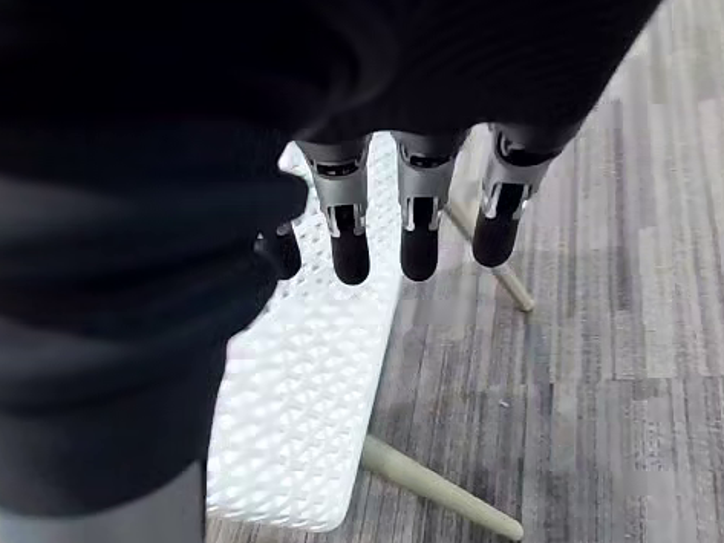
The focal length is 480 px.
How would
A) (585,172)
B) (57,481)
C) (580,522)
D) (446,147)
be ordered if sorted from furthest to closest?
1. (585,172)
2. (580,522)
3. (446,147)
4. (57,481)

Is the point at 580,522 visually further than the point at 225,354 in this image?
Yes

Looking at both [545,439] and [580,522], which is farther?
[545,439]

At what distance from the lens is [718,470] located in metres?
0.521

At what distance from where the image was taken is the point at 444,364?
2.640 feet

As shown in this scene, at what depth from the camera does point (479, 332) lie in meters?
0.800

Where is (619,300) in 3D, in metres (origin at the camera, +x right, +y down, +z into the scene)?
(0.368, 0.043, 0.699)

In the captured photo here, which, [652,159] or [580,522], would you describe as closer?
[580,522]

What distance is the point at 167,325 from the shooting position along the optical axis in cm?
6.0

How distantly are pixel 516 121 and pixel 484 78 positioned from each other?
1.7cm

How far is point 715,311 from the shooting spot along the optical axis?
0.622 m

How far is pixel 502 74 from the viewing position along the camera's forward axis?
0.076 metres

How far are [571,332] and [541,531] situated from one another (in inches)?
11.04

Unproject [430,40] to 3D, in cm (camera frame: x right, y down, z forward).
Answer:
(0.9, -3.0, 6.7)

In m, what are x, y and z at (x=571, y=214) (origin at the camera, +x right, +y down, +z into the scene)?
(0.351, -0.093, 0.831)

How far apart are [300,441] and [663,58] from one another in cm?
97.0

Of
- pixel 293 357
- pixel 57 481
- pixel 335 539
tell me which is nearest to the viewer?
pixel 57 481

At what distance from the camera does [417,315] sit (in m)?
0.898

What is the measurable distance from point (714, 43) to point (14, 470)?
3.633ft

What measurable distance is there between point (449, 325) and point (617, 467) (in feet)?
1.130

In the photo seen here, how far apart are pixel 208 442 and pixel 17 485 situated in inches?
1.04

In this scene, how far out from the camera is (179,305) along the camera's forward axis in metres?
0.061

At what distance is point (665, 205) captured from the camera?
74.8 centimetres
